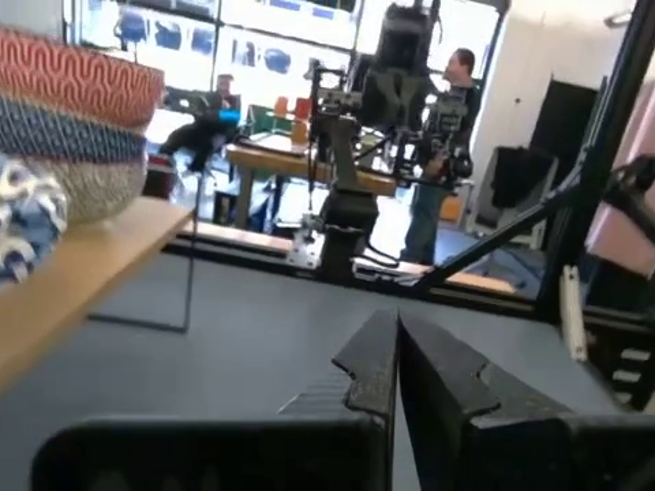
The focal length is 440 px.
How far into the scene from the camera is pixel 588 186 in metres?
0.666

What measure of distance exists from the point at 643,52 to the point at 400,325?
73.0 cm

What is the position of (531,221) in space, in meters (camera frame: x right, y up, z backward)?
(0.323, 0.038, -0.679)

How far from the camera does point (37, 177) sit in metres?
0.235

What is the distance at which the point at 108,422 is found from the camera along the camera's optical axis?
36 mm

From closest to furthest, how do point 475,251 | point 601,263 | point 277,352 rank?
point 277,352 → point 475,251 → point 601,263

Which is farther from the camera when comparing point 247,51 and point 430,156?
point 247,51

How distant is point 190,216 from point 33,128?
183 mm

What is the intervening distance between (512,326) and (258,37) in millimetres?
3349

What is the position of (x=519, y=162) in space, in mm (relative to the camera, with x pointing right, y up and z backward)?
(1223, 526, -2744)

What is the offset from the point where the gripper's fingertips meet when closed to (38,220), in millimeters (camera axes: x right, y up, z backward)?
(-137, 31, -82)

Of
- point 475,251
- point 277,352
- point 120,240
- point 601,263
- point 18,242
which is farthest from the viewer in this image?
point 601,263

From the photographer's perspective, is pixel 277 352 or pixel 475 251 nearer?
pixel 277 352

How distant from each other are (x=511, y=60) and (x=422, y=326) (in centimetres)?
402.8

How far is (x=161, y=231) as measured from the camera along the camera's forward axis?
38.1cm

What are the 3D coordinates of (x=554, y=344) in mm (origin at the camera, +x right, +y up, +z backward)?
(353, -154, -661)

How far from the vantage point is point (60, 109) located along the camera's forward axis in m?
0.284

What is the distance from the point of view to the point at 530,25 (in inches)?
135.30

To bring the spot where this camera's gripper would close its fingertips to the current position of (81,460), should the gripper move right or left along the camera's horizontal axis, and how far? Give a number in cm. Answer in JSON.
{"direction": "left", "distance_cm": 3.7}

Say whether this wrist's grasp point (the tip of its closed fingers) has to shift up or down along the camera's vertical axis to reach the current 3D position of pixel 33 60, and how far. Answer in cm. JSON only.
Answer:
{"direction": "up", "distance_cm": 12.9}

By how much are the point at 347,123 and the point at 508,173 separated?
2.485m

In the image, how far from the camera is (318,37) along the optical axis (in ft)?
11.367

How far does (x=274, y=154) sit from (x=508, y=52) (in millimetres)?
2601

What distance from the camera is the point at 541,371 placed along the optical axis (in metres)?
0.574

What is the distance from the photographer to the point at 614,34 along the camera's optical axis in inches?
128.49

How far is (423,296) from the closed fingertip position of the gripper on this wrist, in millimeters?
632

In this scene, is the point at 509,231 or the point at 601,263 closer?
the point at 509,231
